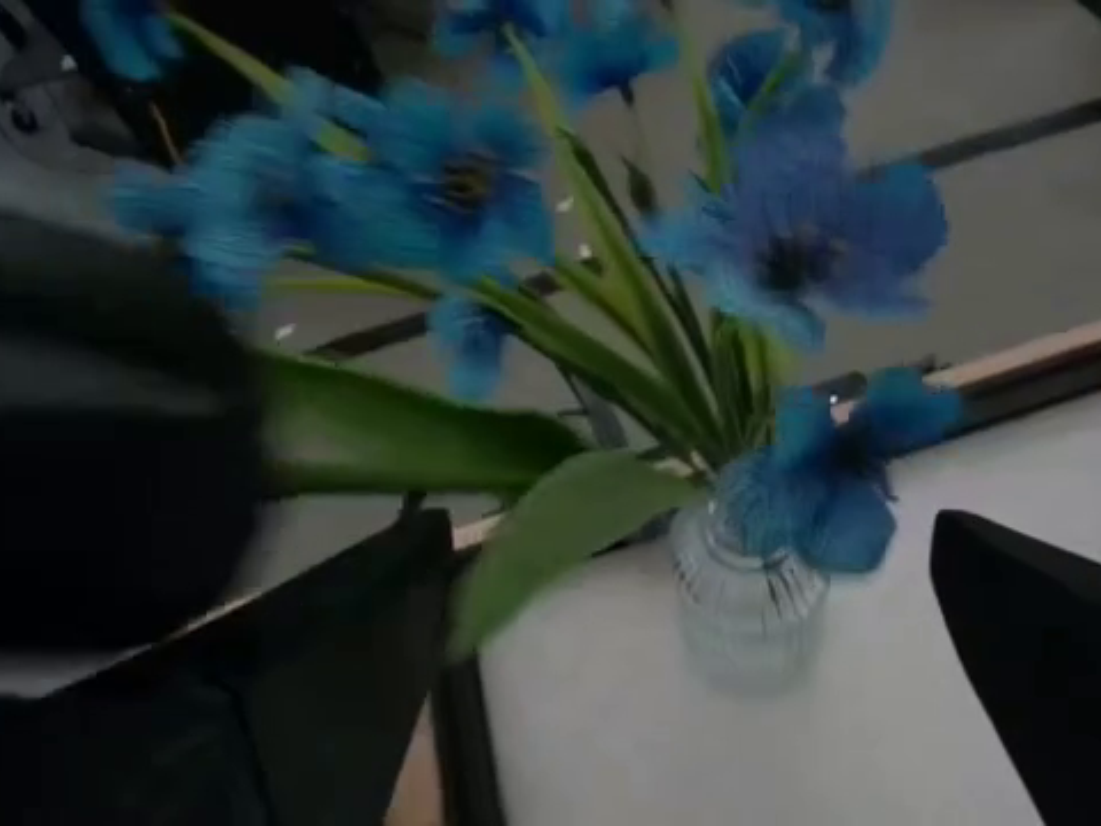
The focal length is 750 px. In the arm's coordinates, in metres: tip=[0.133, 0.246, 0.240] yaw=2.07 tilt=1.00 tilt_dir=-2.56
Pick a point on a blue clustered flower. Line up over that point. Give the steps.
Blue clustered flower: pixel (803, 492)
Spot straight below the gripper: (732, 824)
Error right in the picture: about 0.015 m
Error up in the picture: about 0.009 m
Picture right, in the arm's axes = (cos(yaw), sin(yaw)) = (cos(2.07), sin(2.07)) = (-0.479, 0.878)
Picture up, in the arm's axes = (-sin(yaw), cos(yaw)) = (-0.878, -0.479)
Move = error right * picture right + error up * picture up = 0.015 * (-0.479, 0.878) + 0.009 * (-0.878, -0.479) = (-0.015, 0.009) m
Target = tip + move = (0.133, 0.246) + (-0.015, 0.009) = (0.118, 0.255) m
Distance to move = sqrt((-0.015)^2 + 0.009^2) = 0.017 m
Lined up to begin with (within 0.02 m)? 0.017 < 0.02, so yes
